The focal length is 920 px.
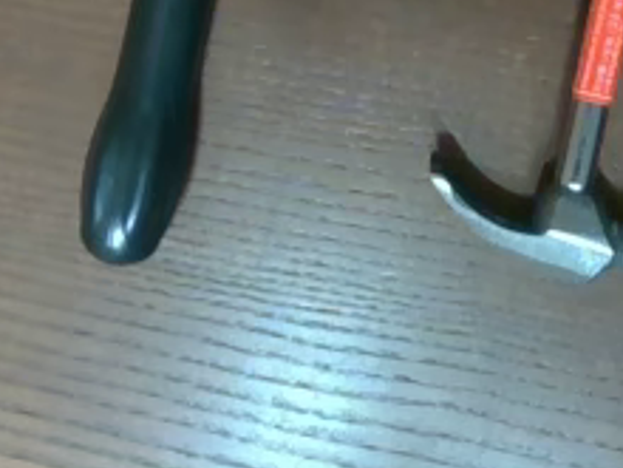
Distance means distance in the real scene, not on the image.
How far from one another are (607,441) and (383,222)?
0.083m

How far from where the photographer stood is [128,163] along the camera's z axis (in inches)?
8.71

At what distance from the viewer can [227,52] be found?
0.231 meters

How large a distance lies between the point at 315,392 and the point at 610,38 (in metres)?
0.118

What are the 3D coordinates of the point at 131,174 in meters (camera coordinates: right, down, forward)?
(-0.042, -0.014, 0.222)

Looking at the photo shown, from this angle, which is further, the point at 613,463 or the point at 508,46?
the point at 613,463

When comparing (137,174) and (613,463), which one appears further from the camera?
(613,463)

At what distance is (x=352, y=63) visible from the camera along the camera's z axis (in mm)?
228

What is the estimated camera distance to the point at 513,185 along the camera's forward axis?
0.752 feet

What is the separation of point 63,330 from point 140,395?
2.7cm

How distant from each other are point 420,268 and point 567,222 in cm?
4.1

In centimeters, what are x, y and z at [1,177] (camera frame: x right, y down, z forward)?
(-8.0, -1.5, 24.6)

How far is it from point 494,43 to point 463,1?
1.3cm

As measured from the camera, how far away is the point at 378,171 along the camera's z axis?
0.233m

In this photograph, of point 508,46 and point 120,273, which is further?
point 120,273

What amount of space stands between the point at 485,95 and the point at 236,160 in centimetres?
6.5

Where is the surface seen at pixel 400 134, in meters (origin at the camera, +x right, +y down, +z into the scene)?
(0.023, -0.025, 0.230)

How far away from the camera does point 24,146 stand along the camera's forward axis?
9.58 inches

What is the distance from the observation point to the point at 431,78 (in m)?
0.226

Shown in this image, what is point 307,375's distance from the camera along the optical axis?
24.8 cm

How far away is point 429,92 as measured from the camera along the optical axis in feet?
0.745
